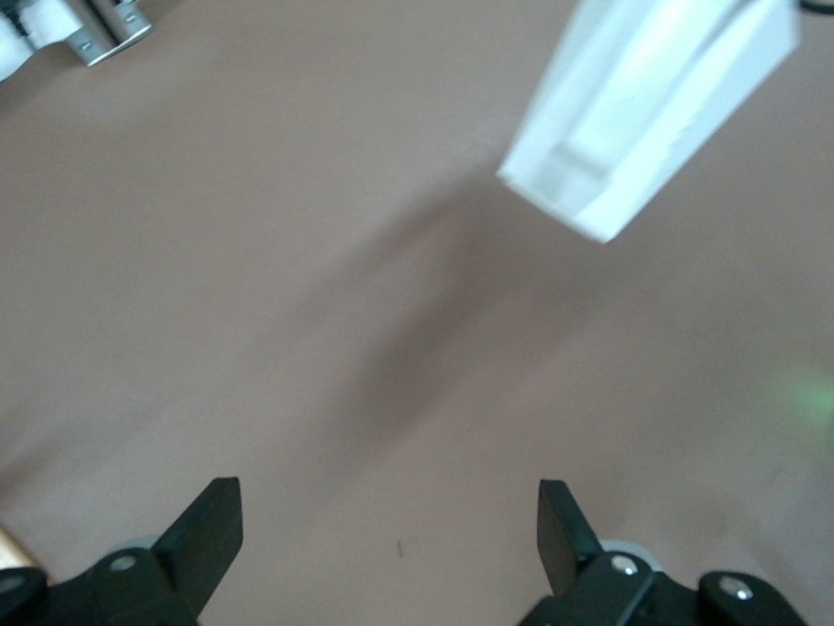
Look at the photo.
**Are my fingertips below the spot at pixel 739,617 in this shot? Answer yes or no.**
No

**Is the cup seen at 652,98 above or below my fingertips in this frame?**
Above

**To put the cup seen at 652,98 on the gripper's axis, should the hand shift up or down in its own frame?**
Up

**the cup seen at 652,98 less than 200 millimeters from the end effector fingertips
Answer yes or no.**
No

